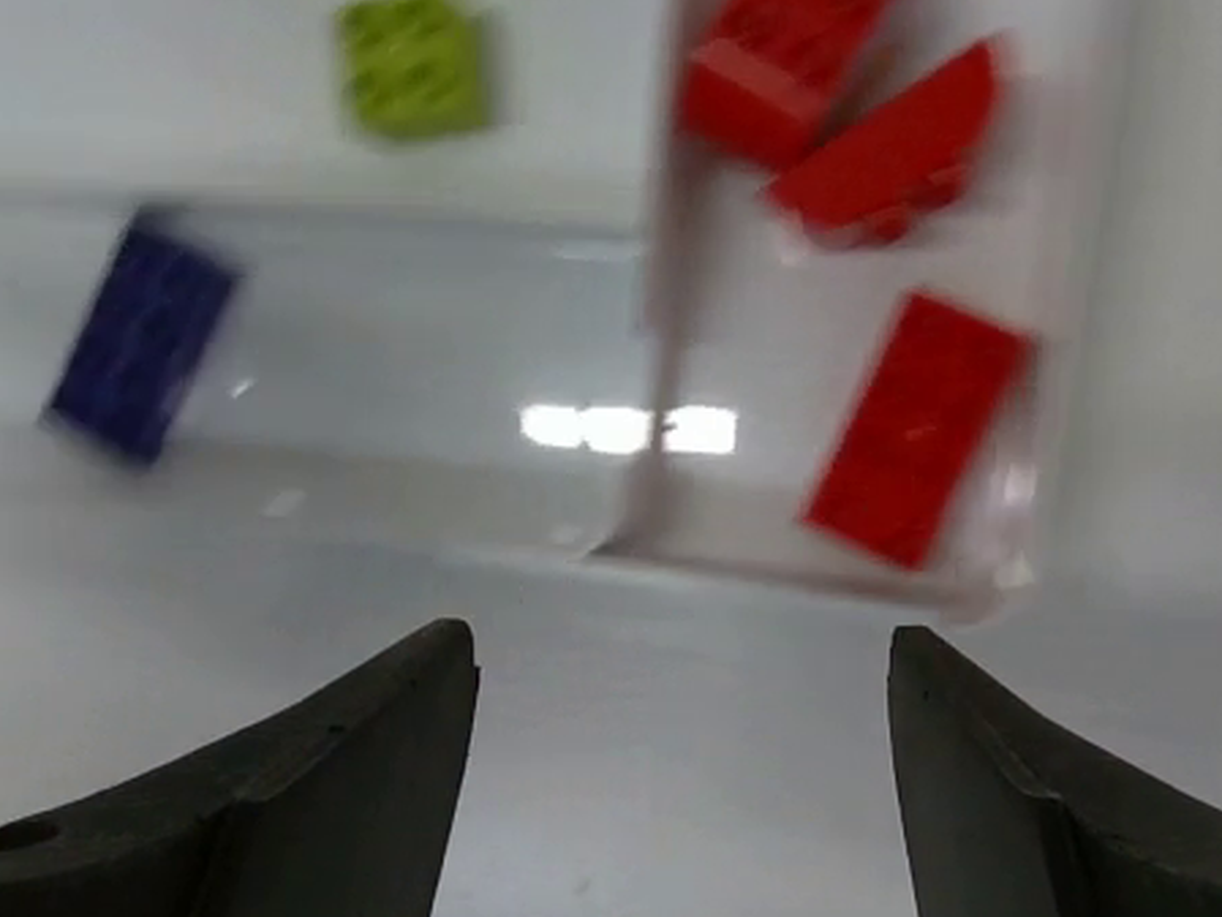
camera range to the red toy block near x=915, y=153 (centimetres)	23.9
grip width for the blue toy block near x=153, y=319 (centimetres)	3.3
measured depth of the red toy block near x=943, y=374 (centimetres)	25.2
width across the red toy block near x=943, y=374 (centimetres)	2.9
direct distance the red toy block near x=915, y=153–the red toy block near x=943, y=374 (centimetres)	5.0
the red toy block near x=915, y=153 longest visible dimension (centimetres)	5.1
